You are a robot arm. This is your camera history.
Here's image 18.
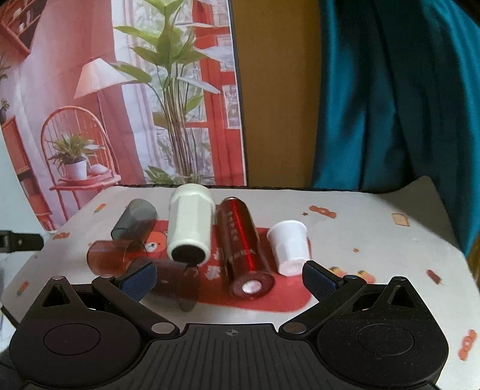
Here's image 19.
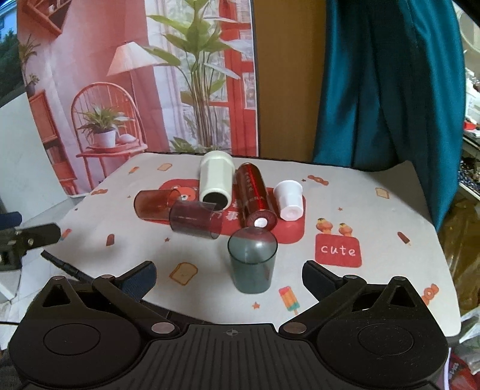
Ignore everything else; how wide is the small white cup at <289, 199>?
Approximately 5.6 centimeters.
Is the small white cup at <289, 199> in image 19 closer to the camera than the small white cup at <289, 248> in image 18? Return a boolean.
False
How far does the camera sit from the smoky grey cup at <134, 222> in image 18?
Approximately 40.3 centimeters.
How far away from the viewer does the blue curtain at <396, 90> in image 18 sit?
Approximately 28.0 centimeters.
